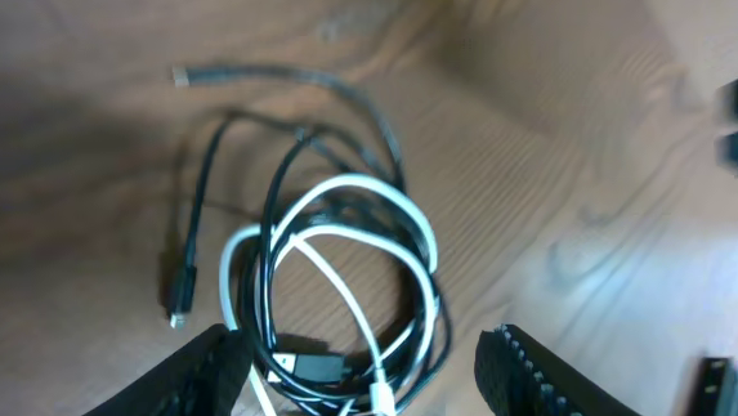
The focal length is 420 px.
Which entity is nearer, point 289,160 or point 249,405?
point 249,405

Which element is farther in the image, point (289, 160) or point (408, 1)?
point (408, 1)

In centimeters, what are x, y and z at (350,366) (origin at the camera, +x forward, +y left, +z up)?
(22.1, 1.0, -8.3)

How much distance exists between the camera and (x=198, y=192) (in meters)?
0.203

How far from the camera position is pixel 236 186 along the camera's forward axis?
0.214m

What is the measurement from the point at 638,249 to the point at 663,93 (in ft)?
0.842

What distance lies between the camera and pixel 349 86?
26.8 centimetres

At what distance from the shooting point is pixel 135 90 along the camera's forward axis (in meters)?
0.200

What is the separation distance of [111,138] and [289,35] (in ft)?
0.396

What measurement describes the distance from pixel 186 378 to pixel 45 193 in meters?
0.148

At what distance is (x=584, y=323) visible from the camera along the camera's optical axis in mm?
330

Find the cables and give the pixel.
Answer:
[325,278]

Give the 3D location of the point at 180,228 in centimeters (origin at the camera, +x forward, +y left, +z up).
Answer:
(19.5, 8.8, -1.0)

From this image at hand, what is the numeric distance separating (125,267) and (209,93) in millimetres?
97

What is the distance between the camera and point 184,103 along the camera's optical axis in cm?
21.1

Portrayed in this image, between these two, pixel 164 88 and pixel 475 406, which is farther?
pixel 475 406

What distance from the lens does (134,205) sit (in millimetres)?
187

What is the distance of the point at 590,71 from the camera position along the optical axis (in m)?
0.443
